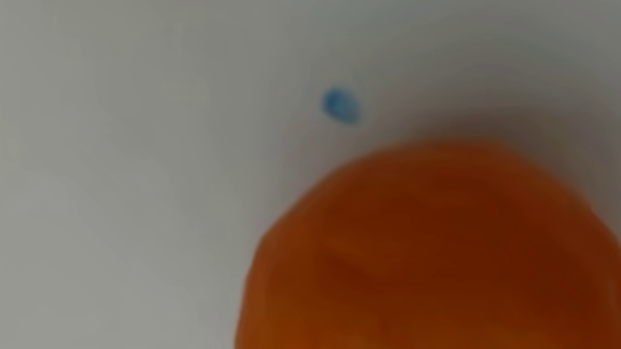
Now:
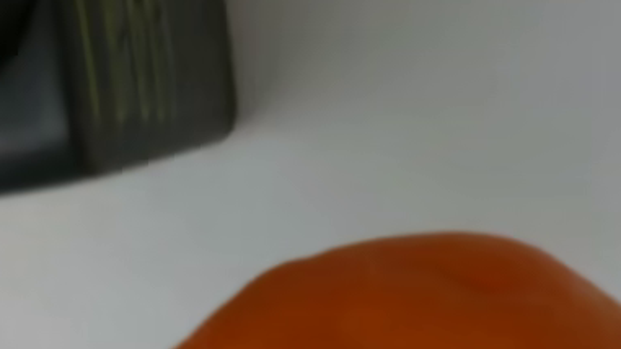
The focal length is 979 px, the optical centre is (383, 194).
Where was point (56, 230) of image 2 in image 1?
[16, 4]
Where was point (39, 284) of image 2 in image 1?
[6, 77]
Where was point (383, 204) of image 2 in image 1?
out of view
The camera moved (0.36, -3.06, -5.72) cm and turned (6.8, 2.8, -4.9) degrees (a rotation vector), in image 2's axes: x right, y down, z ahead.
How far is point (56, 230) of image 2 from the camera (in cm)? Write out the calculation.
Same point in image 1: (16, 4)
Lens distortion: small
With the camera's turn undone = (16, 4) rotated by (-6.8, -2.8, 4.9) degrees = (-20, 87)
Shift in y = 87 - 230 = -143 px
Pixels from centre = 87 - 194 = -107 px
Depth = (focal length * move down - pixels from centre * move ahead) / shift = (979 * (-3.06) - (-107) * (-5.72)) / (-143) = (-2995.74 - 612.04) / (-143) = -3607.78 / (-143) = 25.2 cm
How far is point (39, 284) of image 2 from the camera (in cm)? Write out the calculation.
Same point in image 1: (6, 77)
Lens distortion: small
With the camera's turn undone = (6, 77) rotated by (-6.8, -2.8, 4.9) degrees = (-40, 158)
Shift in y = 158 - 284 = -126 px
Pixels from centre = 158 - 194 = -36 px
Depth = (focal length * move down - pixels from centre * move ahead) / shift = (979 * (-3.06) - (-36) * (-5.72)) / (-126) = (-2995.74 - 205.92) / (-126) = -3201.66 / (-126) = 25.4 cm
